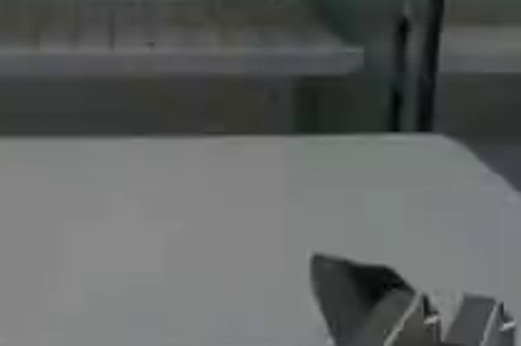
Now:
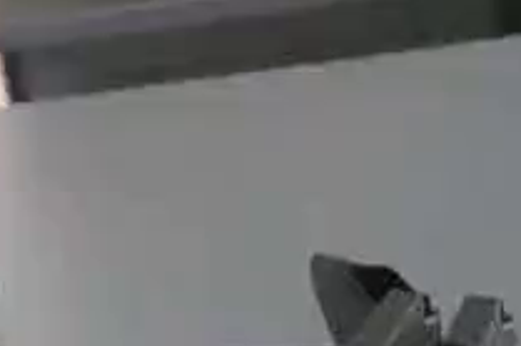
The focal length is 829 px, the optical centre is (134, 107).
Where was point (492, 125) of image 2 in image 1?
[238, 218]
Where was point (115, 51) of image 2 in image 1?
out of view
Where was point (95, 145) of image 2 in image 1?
out of view
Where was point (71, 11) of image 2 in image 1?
out of view
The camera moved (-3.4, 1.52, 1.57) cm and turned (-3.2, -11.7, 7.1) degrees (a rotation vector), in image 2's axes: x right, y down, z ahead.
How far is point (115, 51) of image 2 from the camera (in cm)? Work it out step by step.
Same point in image 1: out of view, so can't triangulate
Depth by eye ≈ 157.1 cm
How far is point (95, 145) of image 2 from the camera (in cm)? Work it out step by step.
Same point in image 1: out of view, so can't triangulate
Depth by eye ≈ 56.5 cm
